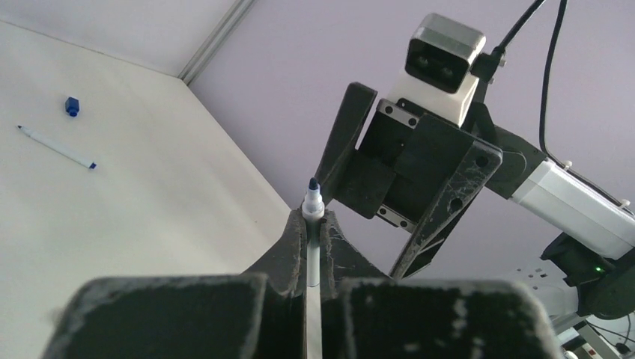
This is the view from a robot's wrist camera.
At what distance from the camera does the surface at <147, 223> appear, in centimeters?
41.4 centimeters
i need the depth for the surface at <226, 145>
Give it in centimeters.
76.5 centimeters
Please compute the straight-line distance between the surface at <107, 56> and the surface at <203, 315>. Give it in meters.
0.787 meters
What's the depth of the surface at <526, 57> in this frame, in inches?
25.4 inches
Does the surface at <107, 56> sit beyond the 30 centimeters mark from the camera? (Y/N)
Y
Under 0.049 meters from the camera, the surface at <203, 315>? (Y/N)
Y
